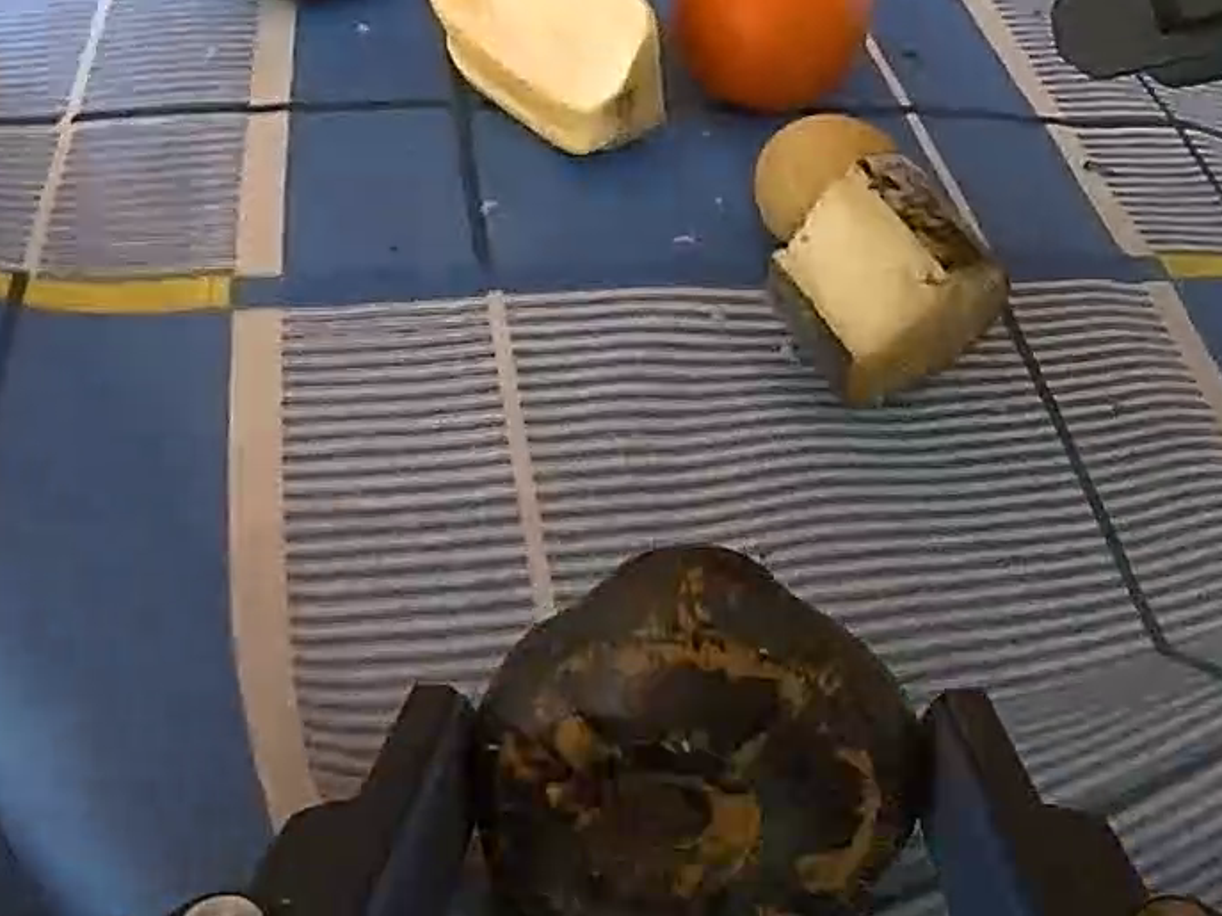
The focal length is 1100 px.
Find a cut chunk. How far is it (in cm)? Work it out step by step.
Pixel: (884, 281)
Opposite edges: (813, 201), (947, 365)
Size in the image = √((947 − 813)² + (365 − 201)²) = 212 px
Real size ≈ 3.3 cm
Depth = focal length × real size / size in the image = 1100 × 3.3 / 212 = 17.1 cm
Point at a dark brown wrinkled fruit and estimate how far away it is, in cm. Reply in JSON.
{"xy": [692, 758], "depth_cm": 9.9}
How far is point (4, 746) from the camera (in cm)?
10.8
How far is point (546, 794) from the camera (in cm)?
10.1
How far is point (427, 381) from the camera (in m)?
0.162
